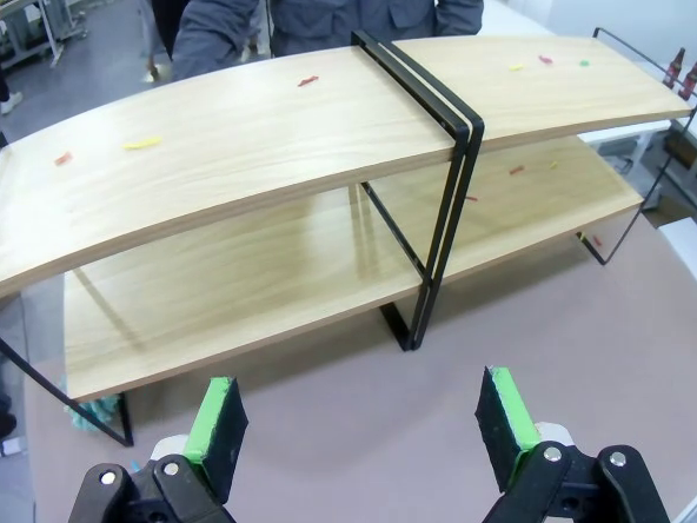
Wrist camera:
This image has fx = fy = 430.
### Compare the depth of the point at (81, 319) and the shelves near (269, 133); which is closer to the camera?
Pretty sure it's the shelves near (269, 133).

### what's the real distance the point at (203, 121) to the shelves near (269, 133)
Measure in cm.
Estimated: 6.3 cm.

### How far away does the point at (181, 484) sit from the point where this was shot in cm?
I'd estimate 8.5 cm.

### Which is nearer to the camera, would you say: the point at (34, 322) or the point at (478, 77)?
The point at (478, 77) is closest.

### Find out if the point at (203, 121) is farther than 50 cm from the camera
Reply YES or NO.
NO.

### Is the point at (511, 116) farther from the camera than the point at (45, 316), or is it the other way around?
The point at (45, 316) is the more distant one.

### The point at (45, 316) is how far from the point at (81, 319) in cm?
Around 132.6 cm, point to point.

### what is distance between the point at (34, 322) and the point at (478, 77)
Measure in cm.
Looks like 173.6 cm.

